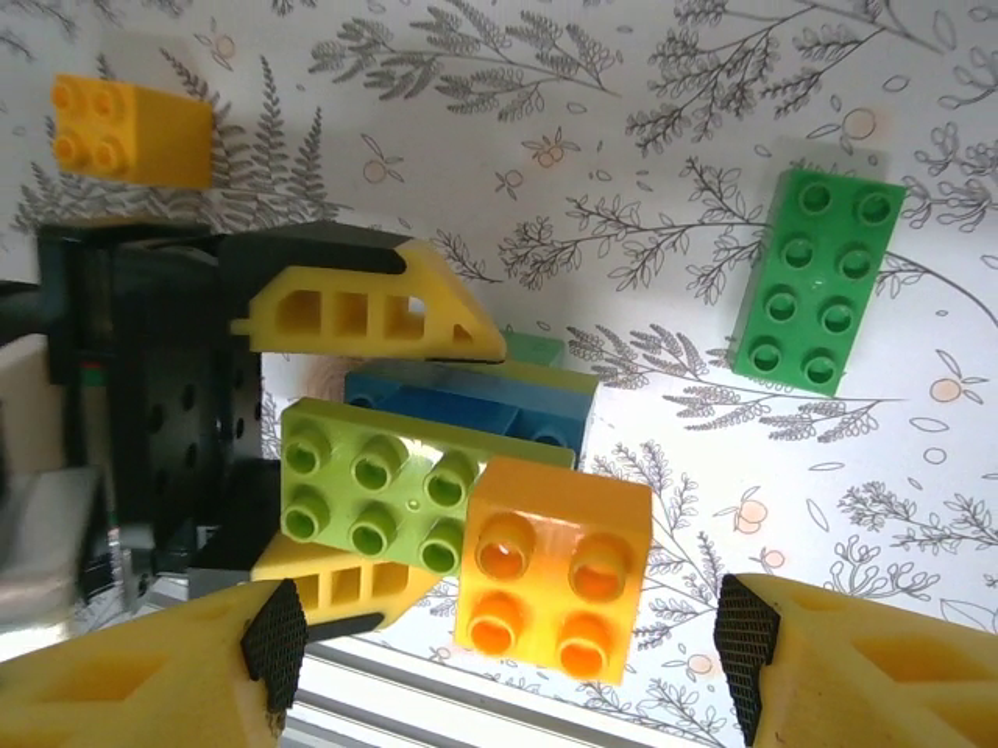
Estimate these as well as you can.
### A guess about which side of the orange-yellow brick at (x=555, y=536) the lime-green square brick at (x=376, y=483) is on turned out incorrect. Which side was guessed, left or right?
Right

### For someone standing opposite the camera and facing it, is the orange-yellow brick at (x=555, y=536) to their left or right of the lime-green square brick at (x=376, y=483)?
Left

